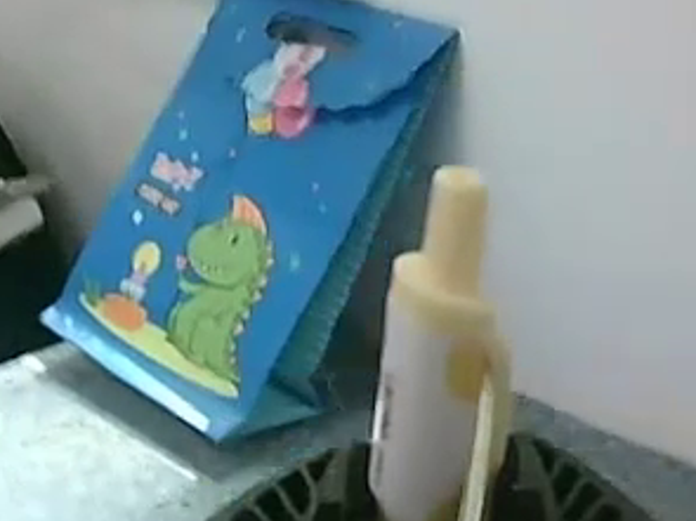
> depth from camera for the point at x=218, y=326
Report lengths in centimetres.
62.0 cm from the camera.
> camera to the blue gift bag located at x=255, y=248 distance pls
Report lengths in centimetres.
The blue gift bag located at x=255, y=248 sits about 61.5 cm away.
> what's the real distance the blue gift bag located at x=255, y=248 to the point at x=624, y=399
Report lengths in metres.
It's about 0.222 m.
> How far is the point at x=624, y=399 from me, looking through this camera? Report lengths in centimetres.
Looks like 56.6 cm.
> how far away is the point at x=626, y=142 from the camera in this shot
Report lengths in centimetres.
Depth: 52.2 cm.
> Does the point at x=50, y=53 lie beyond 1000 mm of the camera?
No.
